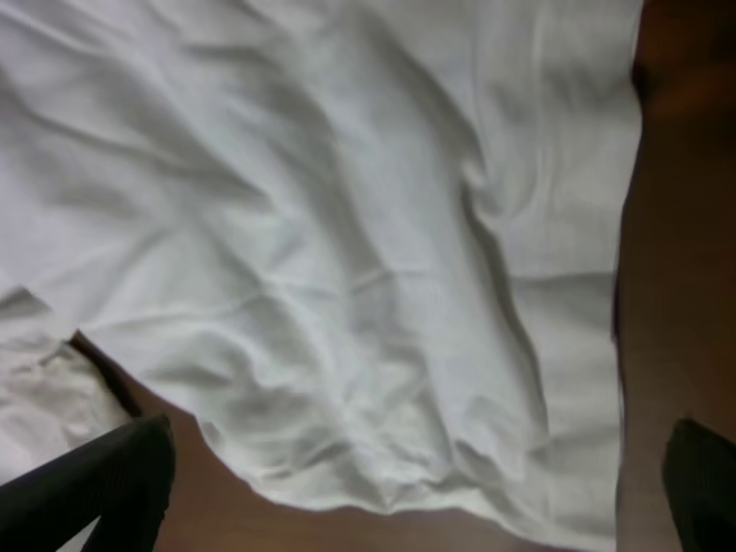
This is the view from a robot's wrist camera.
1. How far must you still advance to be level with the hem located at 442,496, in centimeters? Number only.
8.1
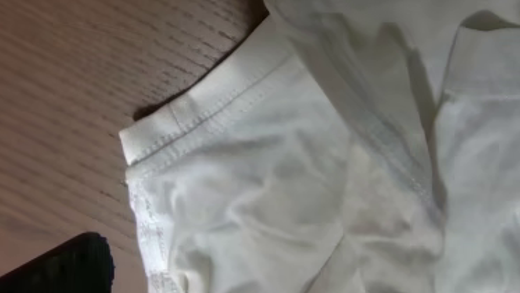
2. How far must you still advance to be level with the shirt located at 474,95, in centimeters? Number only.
5.4
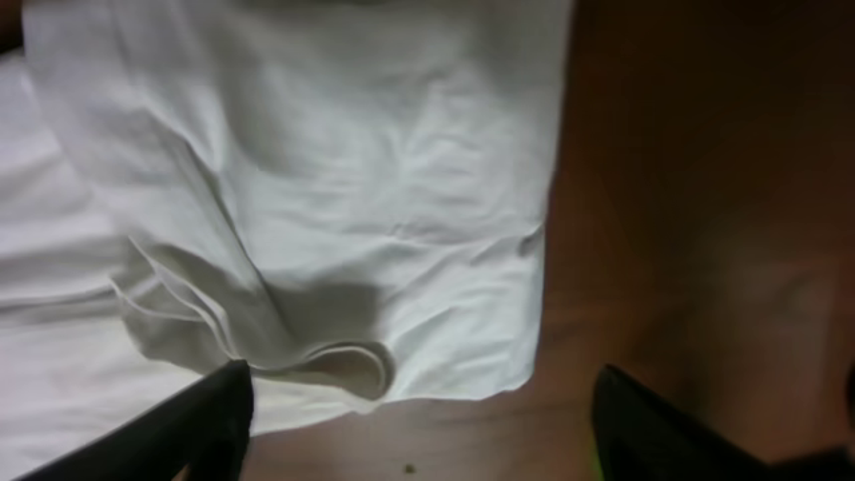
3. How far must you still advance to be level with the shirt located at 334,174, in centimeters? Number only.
7.4
